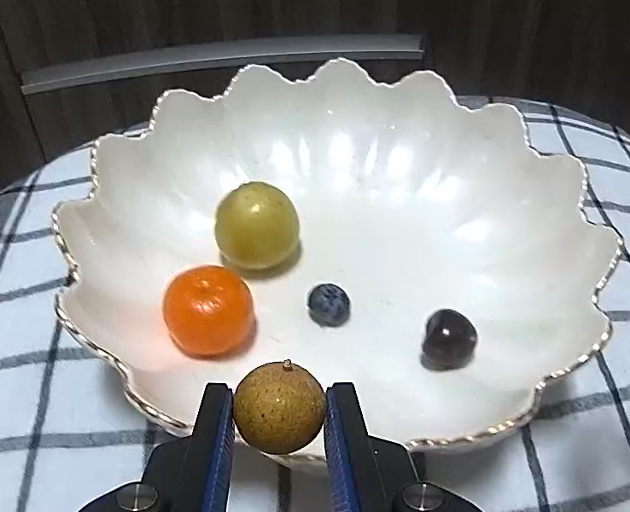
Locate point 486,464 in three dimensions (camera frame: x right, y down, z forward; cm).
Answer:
(8.1, 9.6, 22.1)

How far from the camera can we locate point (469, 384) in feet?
0.783

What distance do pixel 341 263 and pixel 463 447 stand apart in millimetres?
155

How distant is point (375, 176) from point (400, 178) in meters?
0.018

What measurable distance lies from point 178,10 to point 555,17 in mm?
535

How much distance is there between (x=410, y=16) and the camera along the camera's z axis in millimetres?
657

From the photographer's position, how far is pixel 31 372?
24.9 centimetres

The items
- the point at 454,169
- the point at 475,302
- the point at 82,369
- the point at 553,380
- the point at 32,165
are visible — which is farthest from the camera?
the point at 32,165

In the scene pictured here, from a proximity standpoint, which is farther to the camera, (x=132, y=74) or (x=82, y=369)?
(x=132, y=74)

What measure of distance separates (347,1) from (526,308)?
1.724 feet

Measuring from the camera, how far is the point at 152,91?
2.290 feet

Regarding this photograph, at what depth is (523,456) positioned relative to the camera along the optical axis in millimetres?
222

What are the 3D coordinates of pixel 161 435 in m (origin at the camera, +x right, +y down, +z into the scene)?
(-0.071, 0.085, 0.229)

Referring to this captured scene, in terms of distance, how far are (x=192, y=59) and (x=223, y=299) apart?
20.83 inches

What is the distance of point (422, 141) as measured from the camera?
1.131 feet

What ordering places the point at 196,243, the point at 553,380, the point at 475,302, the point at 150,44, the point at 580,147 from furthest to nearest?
the point at 150,44 → the point at 580,147 → the point at 196,243 → the point at 475,302 → the point at 553,380

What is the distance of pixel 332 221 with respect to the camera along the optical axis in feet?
1.082

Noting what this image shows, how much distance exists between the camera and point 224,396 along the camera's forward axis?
11.0cm

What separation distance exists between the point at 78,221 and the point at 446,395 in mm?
200

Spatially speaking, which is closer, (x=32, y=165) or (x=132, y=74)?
(x=132, y=74)

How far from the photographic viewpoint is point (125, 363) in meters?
0.198

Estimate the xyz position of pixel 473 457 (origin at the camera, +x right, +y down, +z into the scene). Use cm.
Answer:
(7.5, 9.3, 22.4)

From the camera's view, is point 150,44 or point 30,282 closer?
point 30,282
